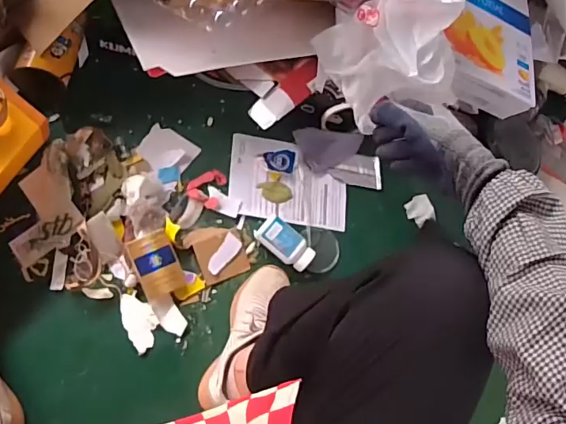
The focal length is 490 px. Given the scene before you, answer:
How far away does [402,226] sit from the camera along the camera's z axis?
90.0cm

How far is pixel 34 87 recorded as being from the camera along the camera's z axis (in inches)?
29.97

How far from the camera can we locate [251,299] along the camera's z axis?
71.8 centimetres

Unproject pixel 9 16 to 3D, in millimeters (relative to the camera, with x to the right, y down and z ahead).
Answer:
(-443, -352, 688)

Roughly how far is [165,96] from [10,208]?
0.329 meters

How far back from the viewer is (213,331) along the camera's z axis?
0.735 metres

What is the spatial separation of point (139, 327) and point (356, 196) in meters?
0.443

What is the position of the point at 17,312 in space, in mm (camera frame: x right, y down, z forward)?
(-403, 149, 653)

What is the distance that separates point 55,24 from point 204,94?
0.960 ft

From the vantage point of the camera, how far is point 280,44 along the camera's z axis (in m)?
0.787

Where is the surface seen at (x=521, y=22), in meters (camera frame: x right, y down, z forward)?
(0.527, -0.416, 0.905)

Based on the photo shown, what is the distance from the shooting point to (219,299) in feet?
2.479

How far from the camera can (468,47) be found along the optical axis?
2.712ft

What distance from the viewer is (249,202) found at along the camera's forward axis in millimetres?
812

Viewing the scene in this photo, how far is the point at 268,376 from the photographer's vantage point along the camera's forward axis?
0.528 metres
